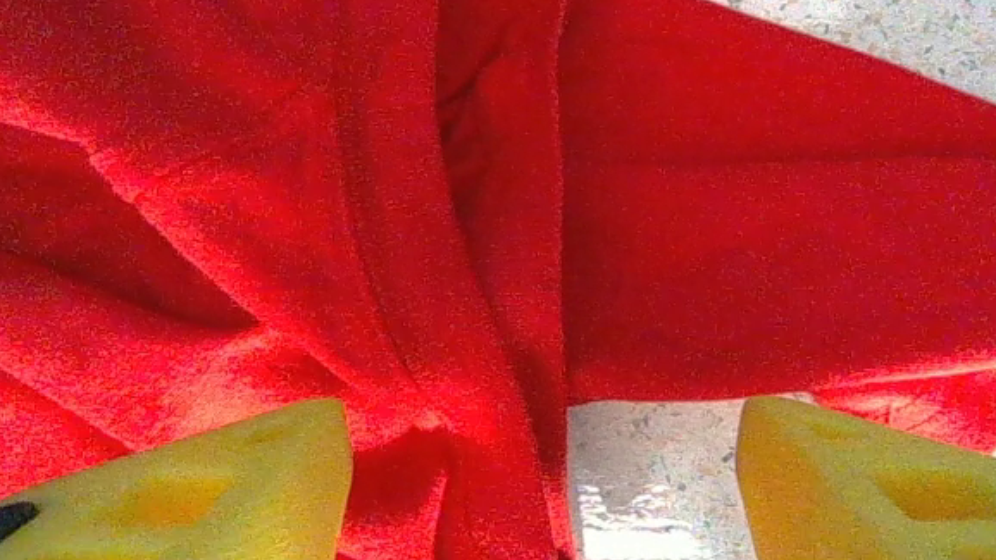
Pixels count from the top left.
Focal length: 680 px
**Q: in the gripper's frame, how should the end effector translate to align with the red cloth at (x=307, y=62), in centimeters? Positive means right and down.**
[-5.2, -3.0]

**Advance the TCP 20 cm along its approach direction: would it remain short of the red cloth at (x=307, y=62)? Yes or no?**
No

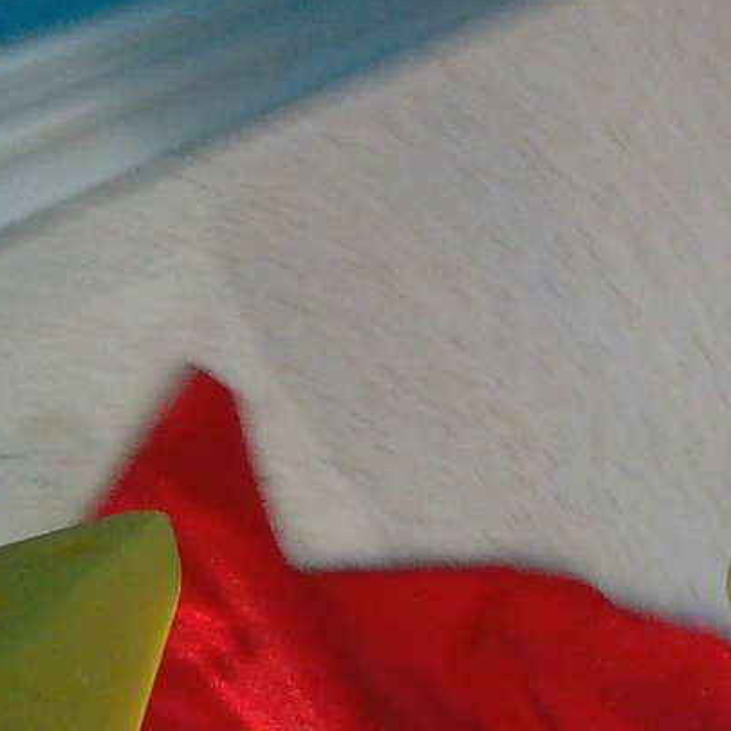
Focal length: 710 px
**Q: in the gripper's frame, how should the end effector translate to align with the red cloth at (x=280, y=645), in centimeters? Use signs: + is right and down.**
[-6.3, 15.8]

**Advance the TCP 6 cm along its approach direction: would it remain short of the red cloth at (x=280, y=645)? Yes or no?**
Yes

